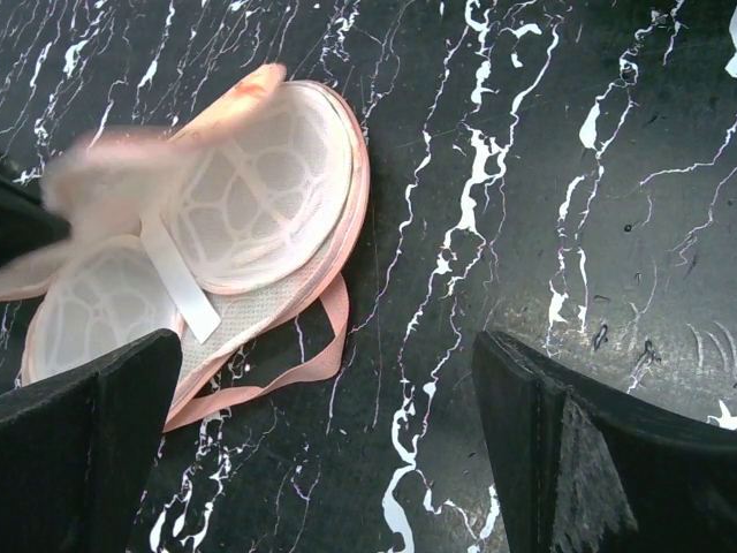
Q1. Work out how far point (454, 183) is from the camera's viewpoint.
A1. 29.6 centimeters.

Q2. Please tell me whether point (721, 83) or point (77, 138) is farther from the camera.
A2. Point (77, 138).

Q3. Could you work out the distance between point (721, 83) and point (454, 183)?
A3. 13.9 centimeters.

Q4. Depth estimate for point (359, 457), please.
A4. 27.9 centimeters.

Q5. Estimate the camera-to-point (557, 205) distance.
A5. 27.0 centimeters.

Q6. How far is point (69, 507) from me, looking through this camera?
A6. 8.6 centimeters.

